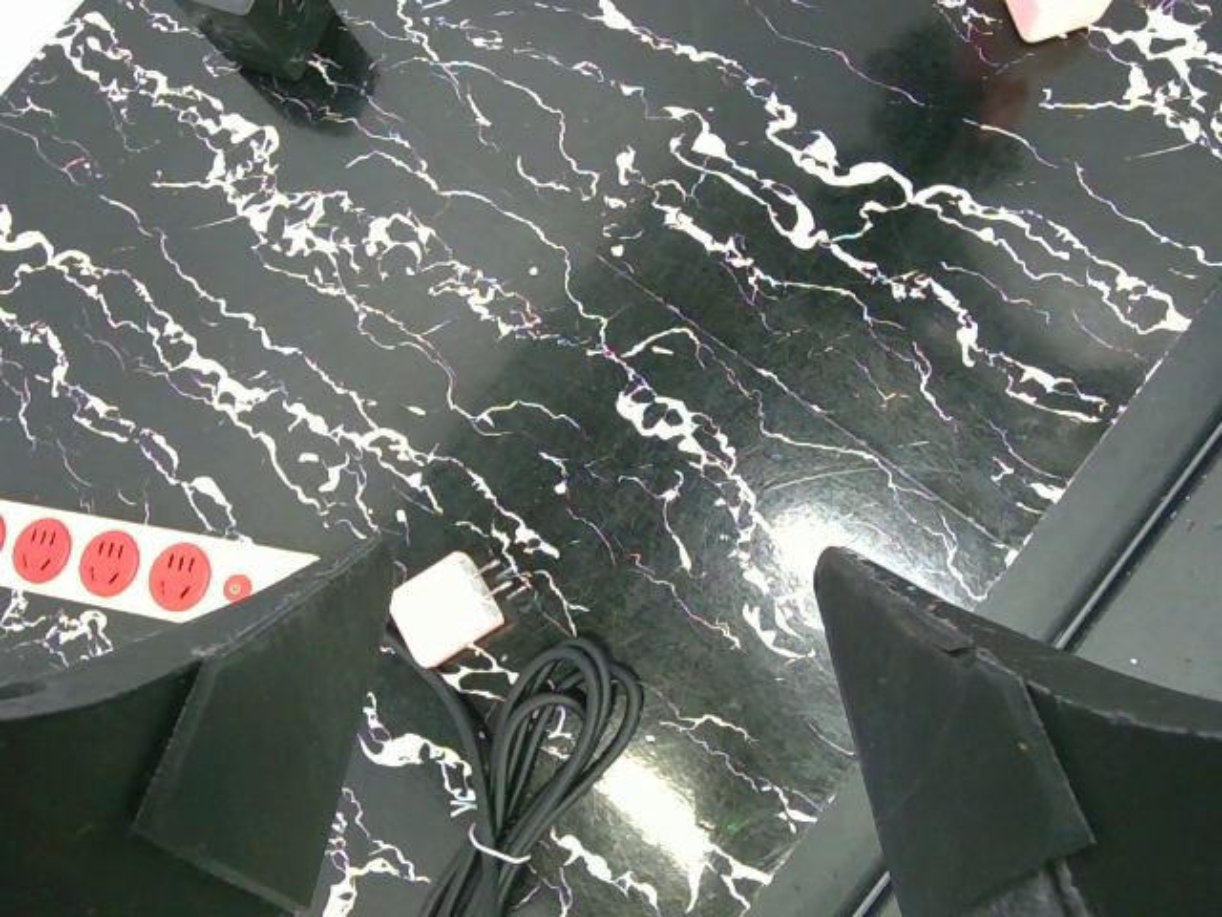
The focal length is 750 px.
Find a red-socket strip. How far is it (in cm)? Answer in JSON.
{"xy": [117, 560], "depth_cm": 39.6}
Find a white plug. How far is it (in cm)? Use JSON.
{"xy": [451, 608], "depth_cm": 36.4}
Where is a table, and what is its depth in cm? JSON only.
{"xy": [802, 287], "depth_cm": 39.3}
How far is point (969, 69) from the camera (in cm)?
40.0
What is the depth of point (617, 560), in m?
0.38
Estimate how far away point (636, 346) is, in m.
0.40
